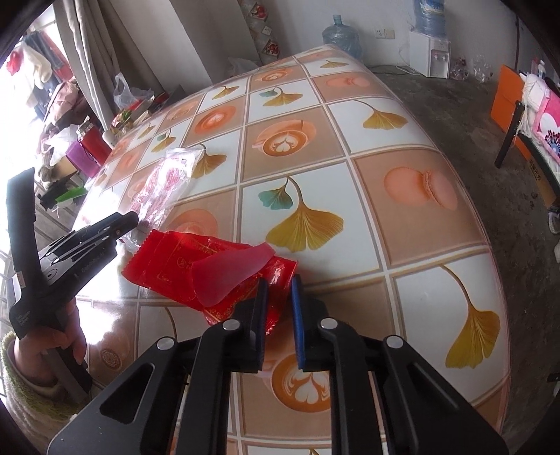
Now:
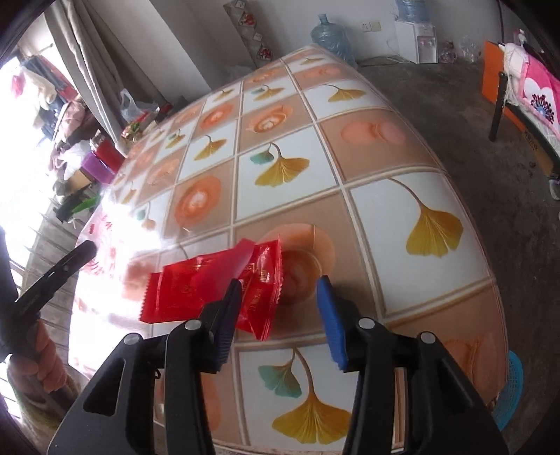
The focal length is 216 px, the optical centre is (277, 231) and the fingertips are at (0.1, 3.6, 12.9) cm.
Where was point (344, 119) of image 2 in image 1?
[386, 159]
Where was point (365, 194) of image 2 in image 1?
[413, 289]
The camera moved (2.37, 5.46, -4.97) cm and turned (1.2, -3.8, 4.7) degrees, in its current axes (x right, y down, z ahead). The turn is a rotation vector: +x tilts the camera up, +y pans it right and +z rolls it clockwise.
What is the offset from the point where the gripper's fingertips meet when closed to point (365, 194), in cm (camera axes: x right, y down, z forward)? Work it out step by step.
In image 1: (413, 289)
Lens distortion: too large to triangulate
Estimated depth ≈ 14.7 cm
Right of the camera ≈ 6.4 cm
Down from the camera ≈ -2.7 cm
From the fingertips = (right, down, depth) - fingertips = (6.4, -2.7, 14.7) - (0.1, 3.6, 12.9) = (6.3, -6.3, 1.8) cm
Between the fingers? no
